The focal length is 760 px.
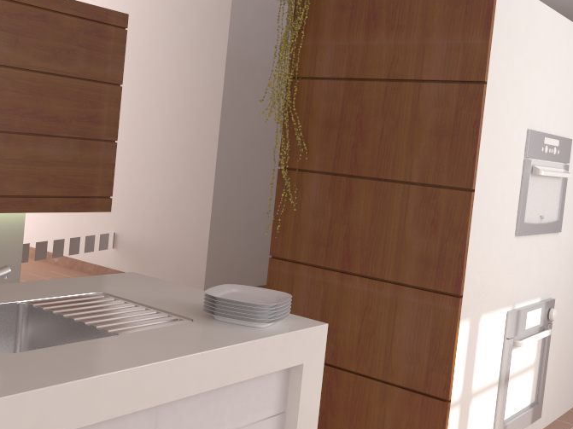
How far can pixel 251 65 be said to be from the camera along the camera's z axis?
6.03 meters

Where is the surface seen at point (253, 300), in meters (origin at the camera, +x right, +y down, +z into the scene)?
(-0.09, 0.24, 2.12)

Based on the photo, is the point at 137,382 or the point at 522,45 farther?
the point at 522,45

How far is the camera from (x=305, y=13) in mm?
3221

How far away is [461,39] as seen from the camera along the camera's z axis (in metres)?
2.86

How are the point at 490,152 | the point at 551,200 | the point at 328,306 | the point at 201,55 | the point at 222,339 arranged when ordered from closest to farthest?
the point at 222,339
the point at 490,152
the point at 328,306
the point at 551,200
the point at 201,55

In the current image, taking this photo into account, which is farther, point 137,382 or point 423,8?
point 423,8

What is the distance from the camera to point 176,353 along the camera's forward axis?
1.72m

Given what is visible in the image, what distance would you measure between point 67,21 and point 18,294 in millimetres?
2412

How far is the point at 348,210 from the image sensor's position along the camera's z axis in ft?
10.4

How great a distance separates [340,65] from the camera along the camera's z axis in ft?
10.4

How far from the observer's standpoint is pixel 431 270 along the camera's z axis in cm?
295

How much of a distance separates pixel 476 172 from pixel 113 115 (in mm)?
2409

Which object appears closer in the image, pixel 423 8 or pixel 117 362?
pixel 117 362

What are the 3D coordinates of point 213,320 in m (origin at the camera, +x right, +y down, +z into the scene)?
(-0.20, 0.29, 2.08)

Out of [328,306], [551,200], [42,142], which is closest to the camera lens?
[328,306]

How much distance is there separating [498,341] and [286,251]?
97cm

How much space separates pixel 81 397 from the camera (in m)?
1.48

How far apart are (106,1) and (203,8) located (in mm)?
1188

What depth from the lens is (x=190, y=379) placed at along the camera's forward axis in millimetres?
1739

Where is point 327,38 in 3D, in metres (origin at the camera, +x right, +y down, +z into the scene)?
(0.17, -0.75, 3.21)

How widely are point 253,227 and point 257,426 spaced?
4.32 m

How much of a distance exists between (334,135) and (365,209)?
0.35m
